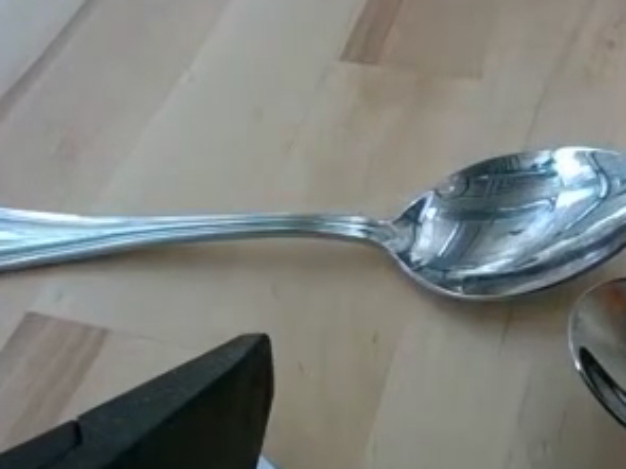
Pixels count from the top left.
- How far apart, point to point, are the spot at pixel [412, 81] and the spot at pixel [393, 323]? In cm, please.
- The 3D distance between the spot at pixel [412, 81] and the spot at pixel [393, 323] comes to 7.9 cm.
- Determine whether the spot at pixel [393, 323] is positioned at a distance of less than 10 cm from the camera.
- no
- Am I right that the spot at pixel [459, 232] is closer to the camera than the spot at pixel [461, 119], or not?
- yes
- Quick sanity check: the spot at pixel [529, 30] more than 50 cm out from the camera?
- no
